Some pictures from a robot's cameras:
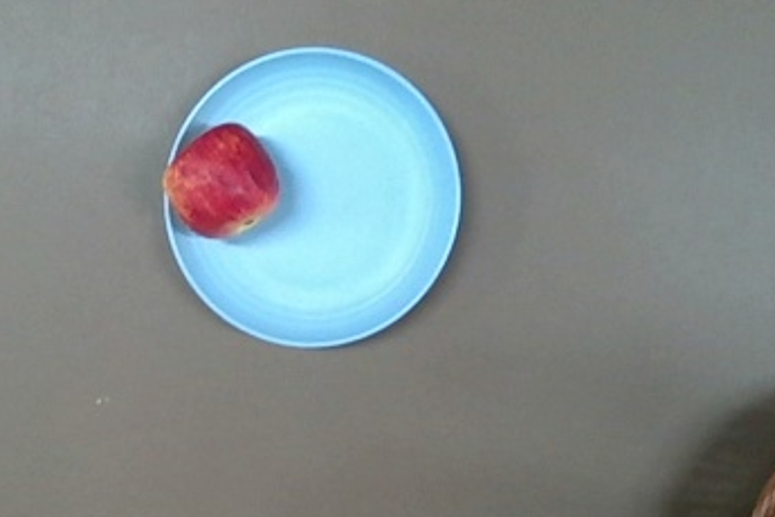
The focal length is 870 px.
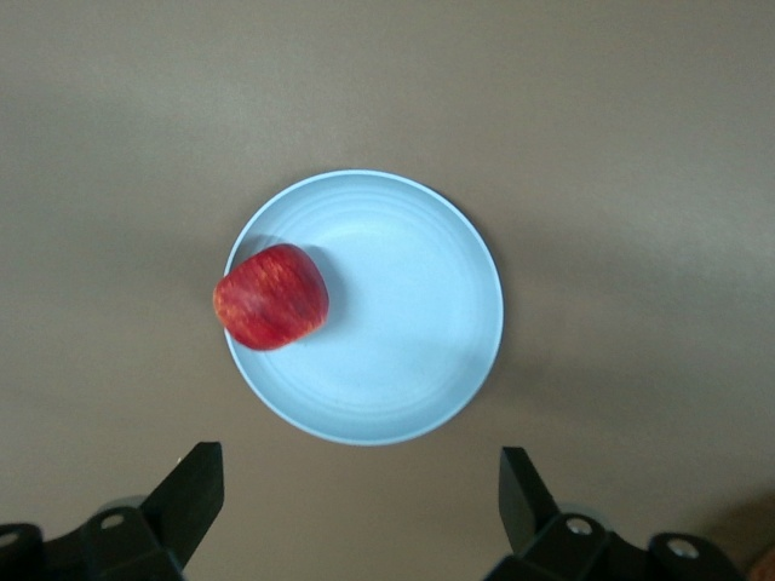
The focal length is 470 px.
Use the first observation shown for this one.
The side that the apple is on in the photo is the left.
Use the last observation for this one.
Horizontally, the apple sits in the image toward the left.
